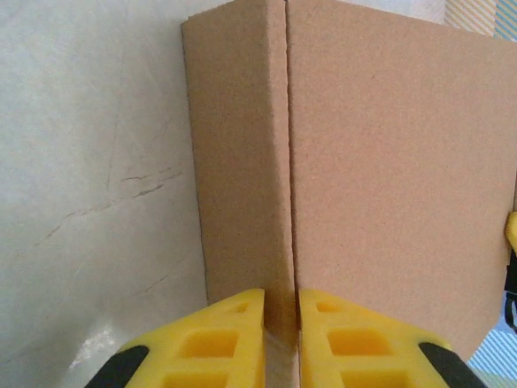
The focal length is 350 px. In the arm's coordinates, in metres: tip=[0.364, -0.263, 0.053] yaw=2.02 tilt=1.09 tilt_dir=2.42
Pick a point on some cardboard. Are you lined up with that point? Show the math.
Cardboard: pixel (358, 133)
Where the gripper would land if it went straight down: (184, 283)
Gap right in the image ~ 0.018 m
Gap up in the image ~ 0.047 m
Image right, in the arm's axes = (cos(yaw), sin(yaw)) = (cos(2.02), sin(2.02)) = (-0.434, 0.901)
Image up, in the arm's axes = (-sin(yaw), cos(yaw)) = (-0.901, -0.434)
Move = gap right * image right + gap up * image up = 0.018 * (-0.434, 0.901) + 0.047 * (-0.901, -0.434) = (-0.050, -0.004) m
Goal = tip + move = (0.364, -0.263) + (-0.050, -0.004) = (0.314, -0.267) m
Distance to move = sqrt((-0.050)**2 + (-0.004)**2) = 0.050 m
Lined up (within 0.02 m)? 0.050 >= 0.02, so no
